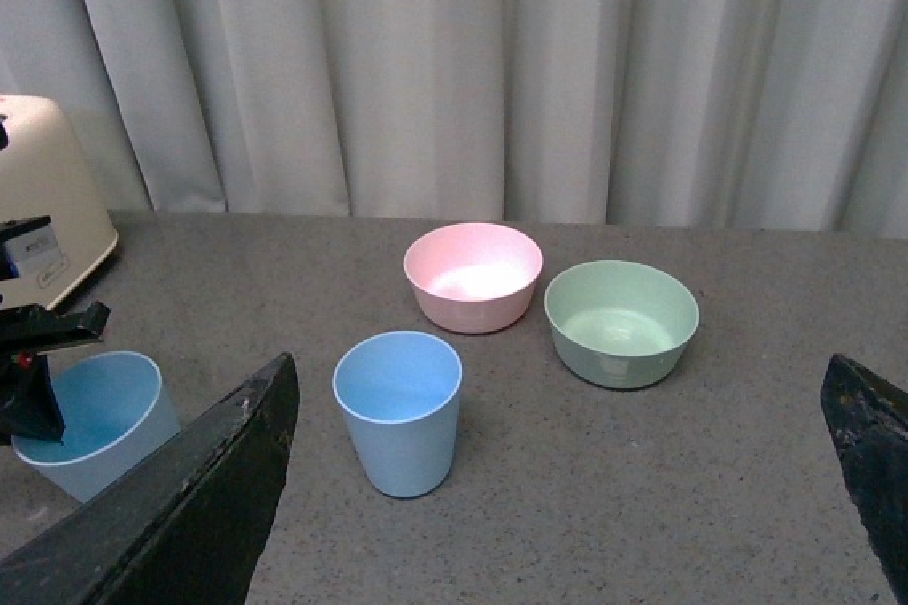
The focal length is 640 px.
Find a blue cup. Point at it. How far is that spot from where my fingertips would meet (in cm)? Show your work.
Where the fingertips would meet: at (545, 371), depth ≈ 10.0 cm
Blue cup: at (400, 379), depth ≈ 42.7 cm
Forward = object depth − fingertip depth = 42.7 − 10.0 = 32.7 cm
Right of the fingertips ≈ -7.1 cm
Down from the fingertips ≈ 7.9 cm
Straight-line distance = √(forward² + right² + down²) = √(32.7² + (-7.1)² + 7.9²) = 34.4 cm
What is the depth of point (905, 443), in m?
0.081
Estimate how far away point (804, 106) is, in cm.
65.4
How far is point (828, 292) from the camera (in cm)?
59.2
